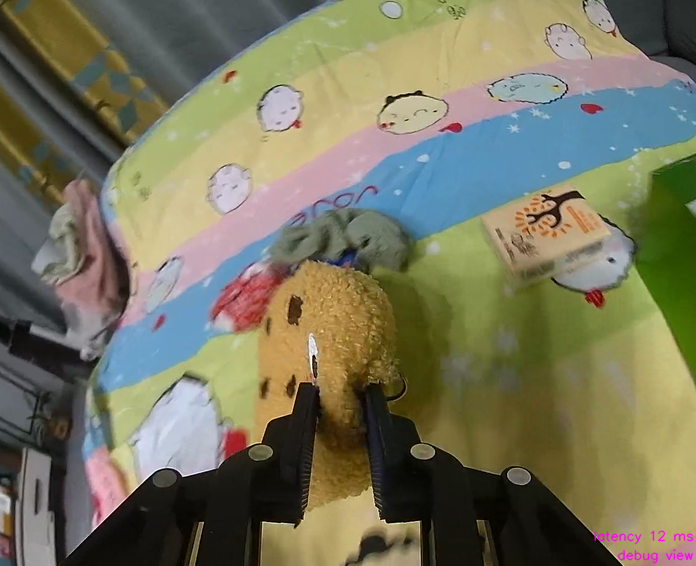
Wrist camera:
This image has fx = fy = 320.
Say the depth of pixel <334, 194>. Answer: 32.7 centimeters
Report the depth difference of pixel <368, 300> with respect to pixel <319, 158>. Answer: -27.0 centimeters
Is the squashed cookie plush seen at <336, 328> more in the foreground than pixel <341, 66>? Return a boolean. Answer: true
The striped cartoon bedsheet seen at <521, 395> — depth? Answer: 13.9 centimeters
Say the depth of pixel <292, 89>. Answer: 38.4 centimeters
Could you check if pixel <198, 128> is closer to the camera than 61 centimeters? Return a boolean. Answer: true
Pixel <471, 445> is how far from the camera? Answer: 13.7 centimeters
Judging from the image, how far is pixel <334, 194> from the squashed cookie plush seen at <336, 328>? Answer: 23.5 centimeters
